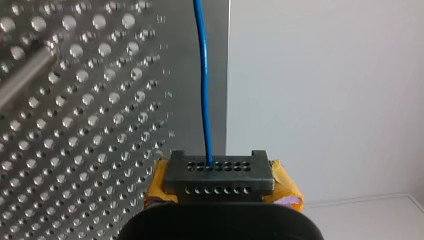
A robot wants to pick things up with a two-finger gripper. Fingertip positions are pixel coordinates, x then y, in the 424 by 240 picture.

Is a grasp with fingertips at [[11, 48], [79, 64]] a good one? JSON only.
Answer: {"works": true}

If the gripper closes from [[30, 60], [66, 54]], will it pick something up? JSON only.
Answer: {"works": true}

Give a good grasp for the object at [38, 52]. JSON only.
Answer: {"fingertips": [[26, 60], [69, 55]]}

